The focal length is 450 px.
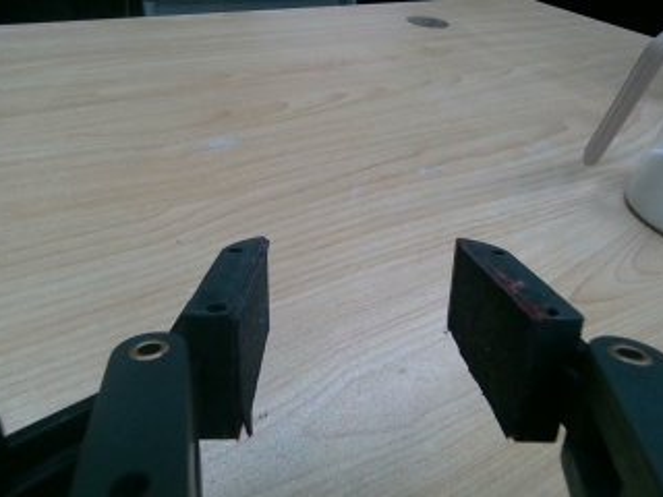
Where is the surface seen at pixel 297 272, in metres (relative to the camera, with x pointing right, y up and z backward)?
(-0.015, -0.010, -0.194)

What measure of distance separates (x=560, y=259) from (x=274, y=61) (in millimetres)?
282

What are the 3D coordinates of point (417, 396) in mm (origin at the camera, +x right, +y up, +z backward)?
(29, -51, -154)

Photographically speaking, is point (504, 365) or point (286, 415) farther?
point (286, 415)

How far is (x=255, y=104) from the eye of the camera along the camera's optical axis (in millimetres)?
314

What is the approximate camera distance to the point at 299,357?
161 mm

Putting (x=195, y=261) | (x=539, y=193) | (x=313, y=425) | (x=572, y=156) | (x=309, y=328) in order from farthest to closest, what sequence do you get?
(x=572, y=156) > (x=539, y=193) > (x=195, y=261) > (x=309, y=328) > (x=313, y=425)

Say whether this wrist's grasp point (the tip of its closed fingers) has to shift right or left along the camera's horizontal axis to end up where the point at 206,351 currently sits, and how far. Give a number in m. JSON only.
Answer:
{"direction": "left", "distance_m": 0.026}

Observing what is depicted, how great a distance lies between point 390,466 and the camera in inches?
5.32

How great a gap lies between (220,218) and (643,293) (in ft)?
0.644

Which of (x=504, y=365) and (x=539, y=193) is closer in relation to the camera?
(x=504, y=365)

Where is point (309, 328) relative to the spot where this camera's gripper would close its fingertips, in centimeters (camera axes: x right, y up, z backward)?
(-1.4, -2.3, -5.8)

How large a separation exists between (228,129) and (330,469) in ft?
0.714

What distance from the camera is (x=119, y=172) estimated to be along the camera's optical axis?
9.33 inches

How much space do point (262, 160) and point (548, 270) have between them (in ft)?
0.527

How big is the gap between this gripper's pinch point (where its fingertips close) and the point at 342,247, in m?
0.095

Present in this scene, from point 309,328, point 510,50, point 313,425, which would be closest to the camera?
point 313,425

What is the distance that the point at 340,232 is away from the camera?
217mm

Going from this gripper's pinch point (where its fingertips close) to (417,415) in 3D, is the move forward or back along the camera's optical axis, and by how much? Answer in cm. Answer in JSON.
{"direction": "forward", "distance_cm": 3.5}

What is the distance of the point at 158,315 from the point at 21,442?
11.3 cm

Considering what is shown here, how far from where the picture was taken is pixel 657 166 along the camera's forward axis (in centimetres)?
23.7

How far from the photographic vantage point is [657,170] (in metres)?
0.237

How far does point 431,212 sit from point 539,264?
2.25 inches

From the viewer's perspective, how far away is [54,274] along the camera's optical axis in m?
0.179

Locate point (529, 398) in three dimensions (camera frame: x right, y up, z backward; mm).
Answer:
(33, -25, -76)

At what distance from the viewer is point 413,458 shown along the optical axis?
0.138 metres

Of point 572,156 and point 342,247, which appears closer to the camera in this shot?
point 342,247
